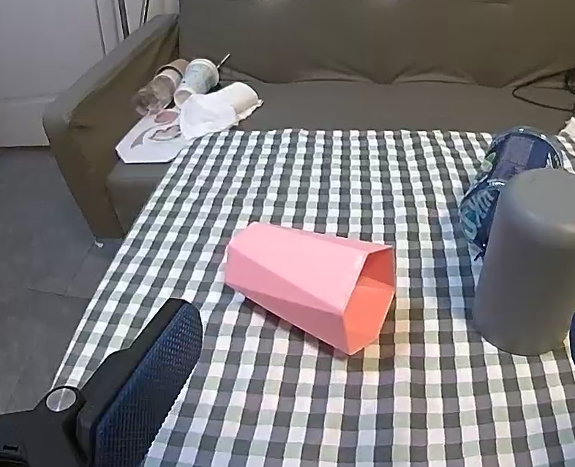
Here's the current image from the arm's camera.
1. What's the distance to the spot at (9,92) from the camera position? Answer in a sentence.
The range from the camera to the spot at (9,92) is 152.4 cm.
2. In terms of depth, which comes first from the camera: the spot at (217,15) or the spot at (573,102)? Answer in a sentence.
Of the spot at (217,15) and the spot at (573,102), the camera is closer to the spot at (573,102).
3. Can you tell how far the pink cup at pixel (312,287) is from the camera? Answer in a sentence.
Measured from the camera, the pink cup at pixel (312,287) is 24.5 cm away.
